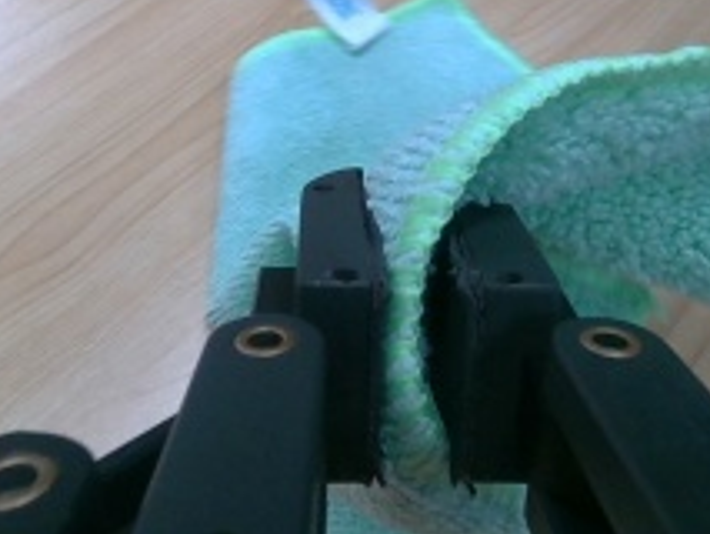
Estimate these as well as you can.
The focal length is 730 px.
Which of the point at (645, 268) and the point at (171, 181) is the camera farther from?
point at (171, 181)
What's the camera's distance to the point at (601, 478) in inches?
2.5
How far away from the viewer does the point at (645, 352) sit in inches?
2.9
